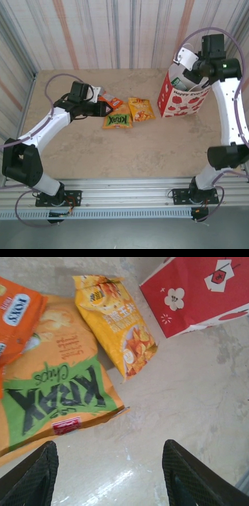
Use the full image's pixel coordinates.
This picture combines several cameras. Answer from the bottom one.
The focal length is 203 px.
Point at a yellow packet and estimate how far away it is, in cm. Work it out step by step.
Location: (117, 322)
Edge pixels: (90, 274), (140, 370)
Apparent span = sqrt((140 - 90)**2 + (370 - 274)**2) = 108 px
True span ~ 14.3 cm
Distance = focal length * true span / apparent span = 203 * 14.3 / 108 = 26.9 cm
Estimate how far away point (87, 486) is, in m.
0.256
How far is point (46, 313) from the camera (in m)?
0.238
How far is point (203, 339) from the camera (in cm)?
43.8
